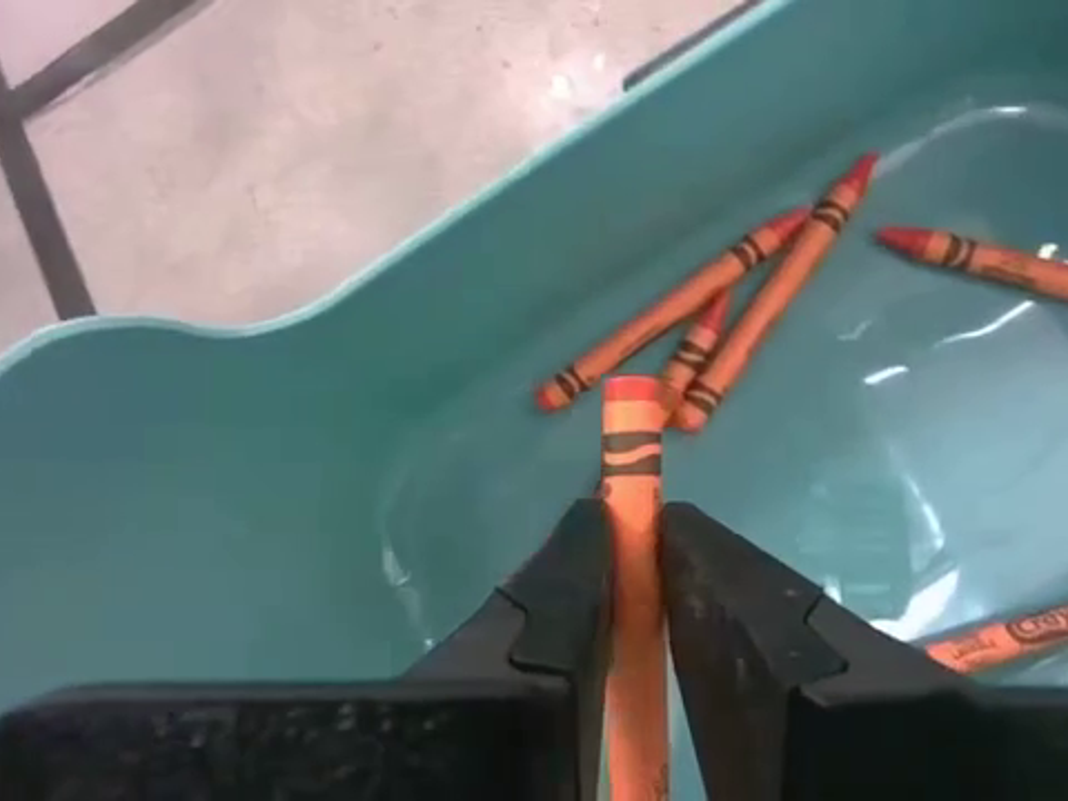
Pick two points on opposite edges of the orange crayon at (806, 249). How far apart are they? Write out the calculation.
Physical size ~ 9.0 cm
Opposite edges: (683, 425), (874, 154)
Size in pixels = sqrt((874 - 683)**2 + (425 - 154)**2) = 332 px
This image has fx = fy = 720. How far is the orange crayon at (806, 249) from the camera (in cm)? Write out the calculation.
Depth = focal length * physical size / size in pixels = 720 * 9.0 / 332 = 19.5 cm
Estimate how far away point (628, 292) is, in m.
0.203
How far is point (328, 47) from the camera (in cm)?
117.8
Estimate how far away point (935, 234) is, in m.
0.191
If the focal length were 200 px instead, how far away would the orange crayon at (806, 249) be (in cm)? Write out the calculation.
Depth = focal length * physical size / size in pixels = 200 * 9.0 / 332 = 5.4 cm
